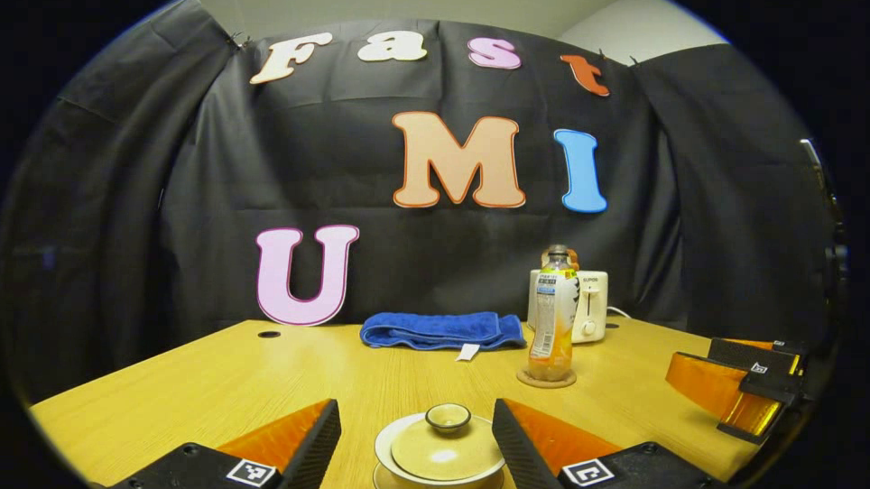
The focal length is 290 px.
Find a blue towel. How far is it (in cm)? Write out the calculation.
Pixel: (428, 332)
Edge pixels: (361, 331), (521, 331)
Apparent span = 521 − 361 = 160 px
Actual span ≈ 32.4 cm
Distance = focal length × actual span ÷ apparent span = 290 × 32.4 ÷ 160 = 58.7 cm
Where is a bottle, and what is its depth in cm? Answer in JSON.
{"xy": [556, 287], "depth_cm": 31.6}
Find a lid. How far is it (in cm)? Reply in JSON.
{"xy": [443, 449], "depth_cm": 13.0}
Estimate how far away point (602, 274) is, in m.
0.471
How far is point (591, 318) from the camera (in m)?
0.477
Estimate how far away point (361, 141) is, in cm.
67.1
